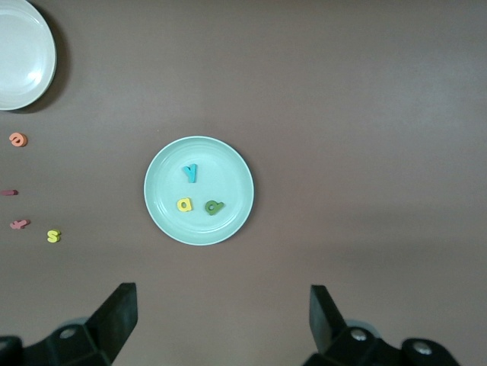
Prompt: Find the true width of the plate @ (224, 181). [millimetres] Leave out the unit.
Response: 198

